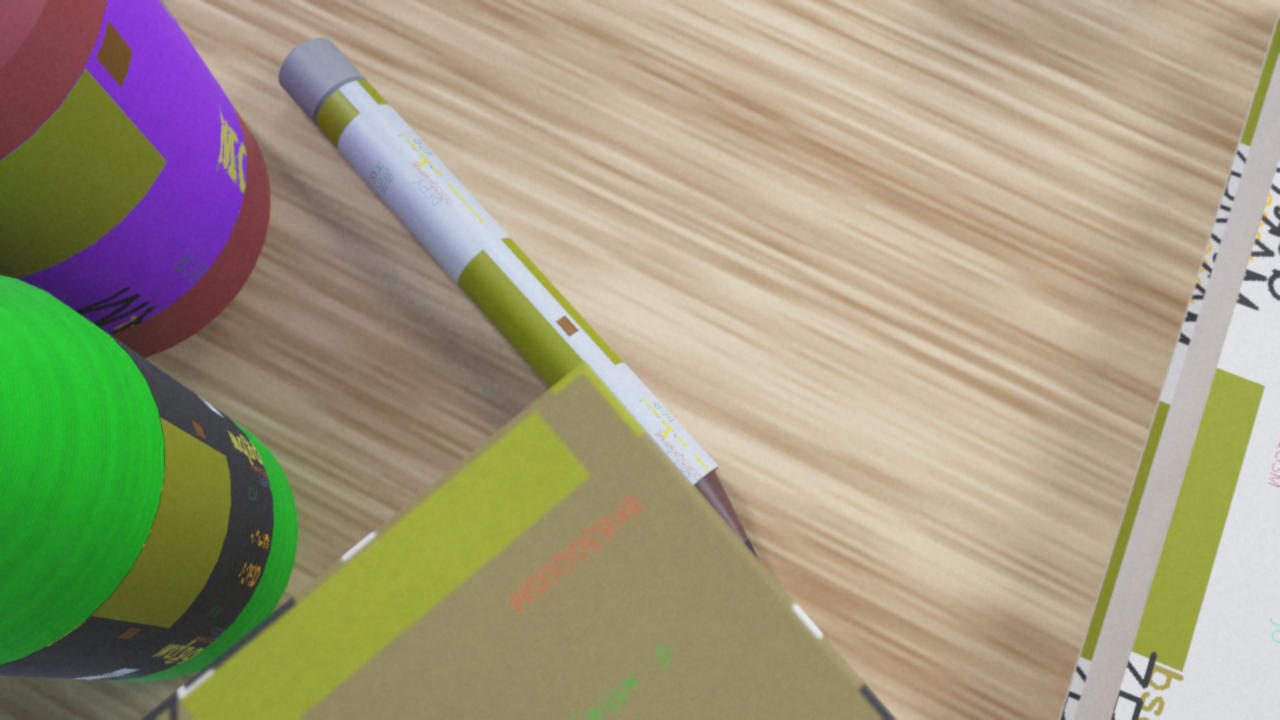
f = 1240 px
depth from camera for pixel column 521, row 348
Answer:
8.4 in
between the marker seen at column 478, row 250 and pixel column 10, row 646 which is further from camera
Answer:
the marker seen at column 478, row 250
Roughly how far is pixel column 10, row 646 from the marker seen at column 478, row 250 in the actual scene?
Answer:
3.9 in
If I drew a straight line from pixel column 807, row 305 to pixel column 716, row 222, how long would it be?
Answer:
0.9 in
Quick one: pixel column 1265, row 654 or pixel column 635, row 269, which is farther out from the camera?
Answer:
pixel column 635, row 269
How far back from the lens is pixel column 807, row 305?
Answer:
8.9 in
